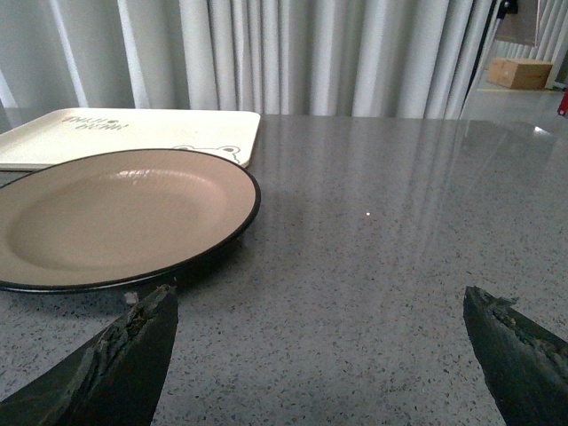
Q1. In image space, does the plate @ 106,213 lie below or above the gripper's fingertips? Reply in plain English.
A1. In the image, the plate @ 106,213 is above the gripper's fingertips.

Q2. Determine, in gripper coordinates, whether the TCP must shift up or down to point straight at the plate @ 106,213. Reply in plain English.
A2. The gripper should go down.

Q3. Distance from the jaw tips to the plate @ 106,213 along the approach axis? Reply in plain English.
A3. 204 millimetres more.

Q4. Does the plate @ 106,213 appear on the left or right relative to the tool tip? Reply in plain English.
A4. Left for the plate @ 106,213.

